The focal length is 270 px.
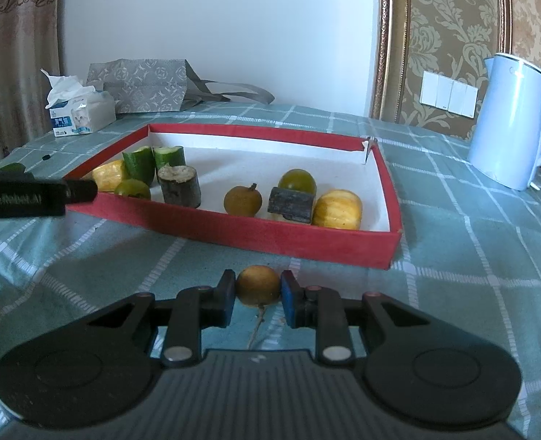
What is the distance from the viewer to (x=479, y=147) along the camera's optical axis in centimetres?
37.7

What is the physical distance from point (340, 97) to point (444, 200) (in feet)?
1.775

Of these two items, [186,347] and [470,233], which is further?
[470,233]

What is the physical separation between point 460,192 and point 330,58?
55.2 cm

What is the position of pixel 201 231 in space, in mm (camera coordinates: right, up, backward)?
(-51, -8, -198)

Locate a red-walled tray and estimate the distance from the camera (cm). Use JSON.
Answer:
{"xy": [266, 234], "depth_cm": 18.3}

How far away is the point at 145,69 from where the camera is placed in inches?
19.04

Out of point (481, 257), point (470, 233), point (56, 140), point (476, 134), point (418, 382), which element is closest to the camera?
point (418, 382)

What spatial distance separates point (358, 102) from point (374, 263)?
665mm

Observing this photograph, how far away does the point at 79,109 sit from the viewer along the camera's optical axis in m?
0.406

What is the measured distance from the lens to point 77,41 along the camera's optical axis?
72.5cm

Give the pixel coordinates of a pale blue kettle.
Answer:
[509,125]

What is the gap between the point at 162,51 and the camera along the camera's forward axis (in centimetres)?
72.4

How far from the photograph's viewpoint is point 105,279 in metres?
0.166

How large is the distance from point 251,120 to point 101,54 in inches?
32.12

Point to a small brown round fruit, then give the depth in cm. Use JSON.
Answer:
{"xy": [258, 285], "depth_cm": 13.3}

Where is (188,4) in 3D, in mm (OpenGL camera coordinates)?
(-249, 671, -620)

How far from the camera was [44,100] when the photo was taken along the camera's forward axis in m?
0.765

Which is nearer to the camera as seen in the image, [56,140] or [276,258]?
[276,258]

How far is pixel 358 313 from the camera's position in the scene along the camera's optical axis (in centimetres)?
8.7
